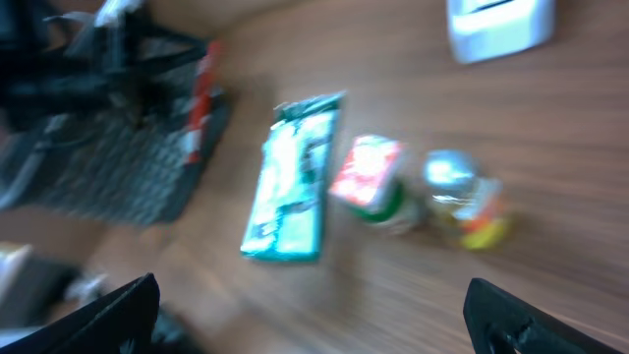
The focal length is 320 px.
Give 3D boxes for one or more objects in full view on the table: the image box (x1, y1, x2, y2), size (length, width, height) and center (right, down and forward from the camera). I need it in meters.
- small glass bottle: [424, 149, 508, 250]; [0.048, 0.044, 0.165]; [0.141, 0.035, 0.284] m

